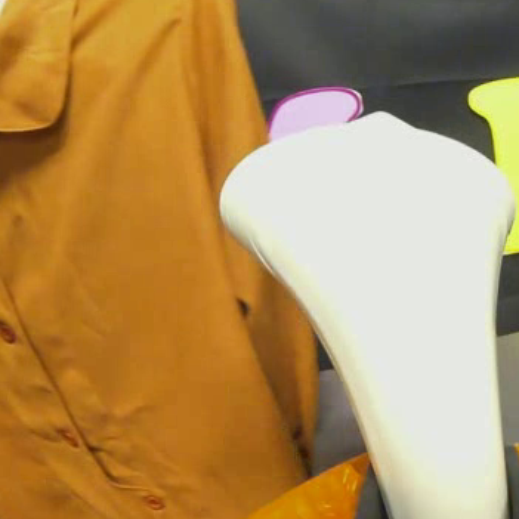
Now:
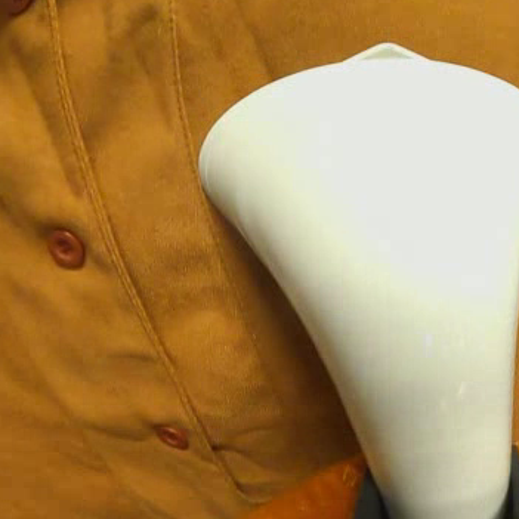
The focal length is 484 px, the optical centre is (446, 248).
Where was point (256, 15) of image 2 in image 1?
[60, 219]
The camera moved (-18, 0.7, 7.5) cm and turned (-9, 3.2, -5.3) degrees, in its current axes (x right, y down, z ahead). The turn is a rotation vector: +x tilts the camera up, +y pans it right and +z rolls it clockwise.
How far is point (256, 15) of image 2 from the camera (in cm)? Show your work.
In image 1: (60, 219)
Lens distortion: too large to triangulate
Estimated depth ~ 12.2 cm
